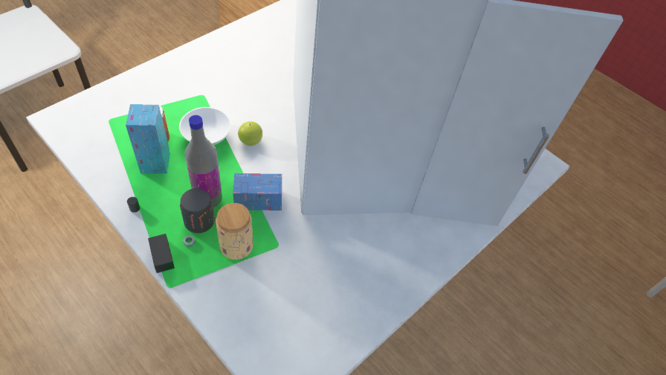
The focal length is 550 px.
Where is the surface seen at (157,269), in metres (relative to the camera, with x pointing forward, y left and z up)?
(1.321, 0.423, -0.197)

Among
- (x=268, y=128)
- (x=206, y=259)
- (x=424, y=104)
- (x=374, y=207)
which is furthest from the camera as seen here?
(x=268, y=128)

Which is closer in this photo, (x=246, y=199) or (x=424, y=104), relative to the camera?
(x=424, y=104)

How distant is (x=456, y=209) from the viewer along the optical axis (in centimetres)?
146.4

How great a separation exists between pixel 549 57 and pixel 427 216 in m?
0.582

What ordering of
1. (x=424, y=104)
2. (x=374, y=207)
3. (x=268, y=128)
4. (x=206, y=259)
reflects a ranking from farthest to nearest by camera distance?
1. (x=268, y=128)
2. (x=374, y=207)
3. (x=206, y=259)
4. (x=424, y=104)

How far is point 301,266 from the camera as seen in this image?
1382mm

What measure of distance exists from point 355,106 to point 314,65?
140 mm

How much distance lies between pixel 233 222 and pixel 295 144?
420mm

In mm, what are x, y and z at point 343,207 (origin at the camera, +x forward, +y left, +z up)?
(1460, -27, -52)

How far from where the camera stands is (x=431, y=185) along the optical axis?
139.4 cm

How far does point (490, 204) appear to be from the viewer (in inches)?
56.32

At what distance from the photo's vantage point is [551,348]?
2.146 meters

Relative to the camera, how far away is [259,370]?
1219 mm

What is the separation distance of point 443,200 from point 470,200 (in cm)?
6.8

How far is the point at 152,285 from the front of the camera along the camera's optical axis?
2.155m

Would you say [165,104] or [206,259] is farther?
[165,104]

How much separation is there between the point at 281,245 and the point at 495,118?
2.005ft

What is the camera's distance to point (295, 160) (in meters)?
1.584

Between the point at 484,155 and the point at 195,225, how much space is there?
72.3 cm

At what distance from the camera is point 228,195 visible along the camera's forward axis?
148.8cm

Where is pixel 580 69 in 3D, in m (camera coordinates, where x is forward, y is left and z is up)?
(1.060, -0.478, 0.227)
